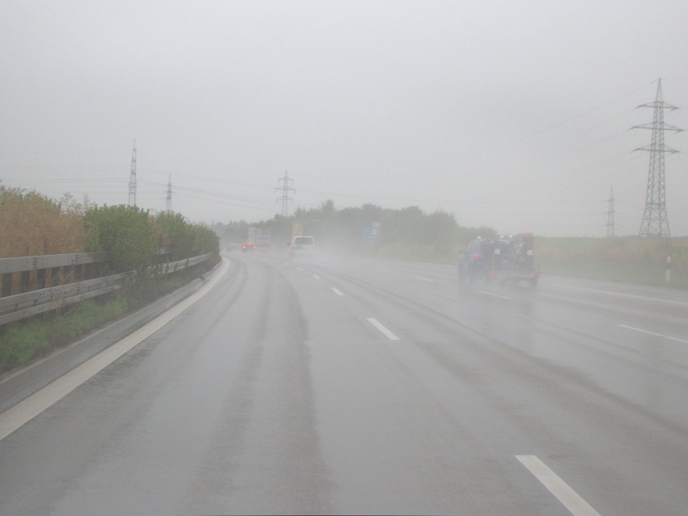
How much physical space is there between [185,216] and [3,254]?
3055 centimetres

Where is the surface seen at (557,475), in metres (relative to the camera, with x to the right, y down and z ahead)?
(1.39, 1.40, 9.61)

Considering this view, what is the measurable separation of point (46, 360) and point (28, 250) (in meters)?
5.10

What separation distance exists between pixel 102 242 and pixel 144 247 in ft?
3.62

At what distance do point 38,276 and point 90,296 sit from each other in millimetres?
966

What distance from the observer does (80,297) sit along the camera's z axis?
18862 mm

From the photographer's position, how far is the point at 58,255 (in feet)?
70.6

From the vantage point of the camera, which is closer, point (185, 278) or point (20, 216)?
point (20, 216)

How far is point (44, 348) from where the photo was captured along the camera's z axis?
1607 cm

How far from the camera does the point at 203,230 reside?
4807 cm

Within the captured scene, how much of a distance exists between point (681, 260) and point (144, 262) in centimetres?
2981

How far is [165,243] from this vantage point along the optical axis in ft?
105

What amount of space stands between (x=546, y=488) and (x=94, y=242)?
19.9 metres

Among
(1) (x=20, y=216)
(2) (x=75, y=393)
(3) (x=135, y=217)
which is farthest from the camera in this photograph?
(3) (x=135, y=217)

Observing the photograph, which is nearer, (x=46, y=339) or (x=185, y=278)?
(x=46, y=339)

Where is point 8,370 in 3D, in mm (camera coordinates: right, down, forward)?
(-3380, 1123, 14796)

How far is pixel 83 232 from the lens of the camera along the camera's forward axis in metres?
27.8

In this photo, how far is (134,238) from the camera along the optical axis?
2869 cm

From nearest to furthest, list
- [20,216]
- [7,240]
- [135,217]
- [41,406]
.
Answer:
1. [41,406]
2. [7,240]
3. [20,216]
4. [135,217]

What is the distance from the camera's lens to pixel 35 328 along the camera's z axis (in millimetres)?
18047

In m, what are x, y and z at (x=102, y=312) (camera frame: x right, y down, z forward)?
(-3.62, 0.81, 22.06)

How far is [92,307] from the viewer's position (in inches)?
896
